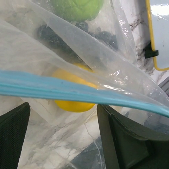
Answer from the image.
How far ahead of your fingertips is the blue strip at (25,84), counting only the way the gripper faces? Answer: Around 54 mm to go.
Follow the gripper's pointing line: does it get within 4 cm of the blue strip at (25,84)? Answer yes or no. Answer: no
